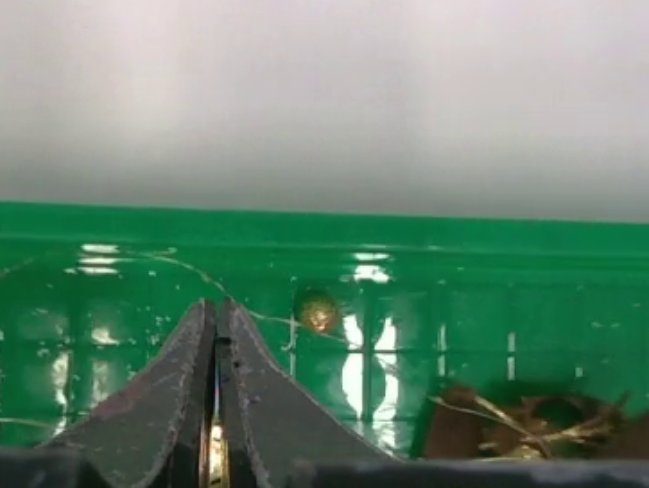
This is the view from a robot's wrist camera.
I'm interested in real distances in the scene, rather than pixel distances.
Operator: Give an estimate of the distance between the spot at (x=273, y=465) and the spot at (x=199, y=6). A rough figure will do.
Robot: About 23 centimeters.
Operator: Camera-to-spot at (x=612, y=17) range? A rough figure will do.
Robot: About 30 centimeters.
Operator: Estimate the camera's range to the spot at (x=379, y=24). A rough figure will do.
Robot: About 28 centimeters.
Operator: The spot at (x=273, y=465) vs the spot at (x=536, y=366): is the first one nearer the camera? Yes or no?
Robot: Yes.
